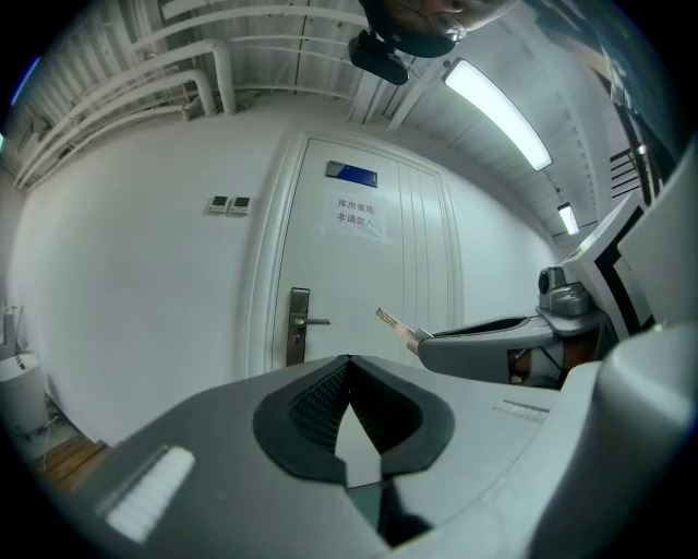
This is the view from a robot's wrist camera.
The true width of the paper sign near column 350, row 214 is 29.5cm.
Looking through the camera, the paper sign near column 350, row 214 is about 74.7cm away.
